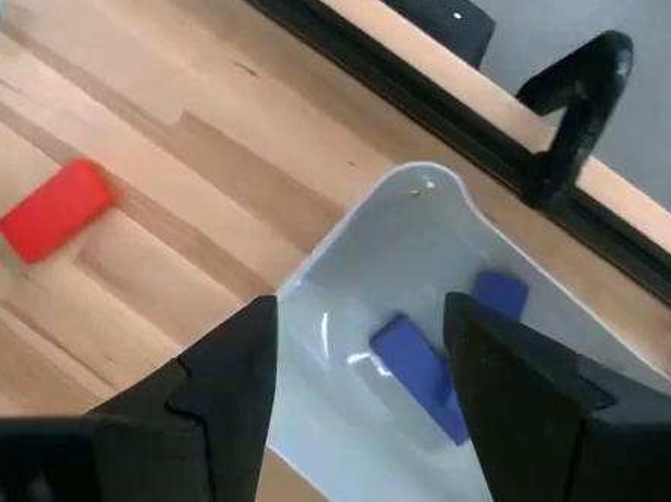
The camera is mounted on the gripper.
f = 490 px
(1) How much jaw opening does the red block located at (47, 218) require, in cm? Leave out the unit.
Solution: 3.3
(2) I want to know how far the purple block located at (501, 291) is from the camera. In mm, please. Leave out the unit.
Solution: 277
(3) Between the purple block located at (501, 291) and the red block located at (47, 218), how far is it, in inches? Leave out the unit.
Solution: 10.2
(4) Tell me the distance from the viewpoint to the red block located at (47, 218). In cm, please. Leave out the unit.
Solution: 27.9
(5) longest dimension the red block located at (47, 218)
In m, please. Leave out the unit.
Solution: 0.064
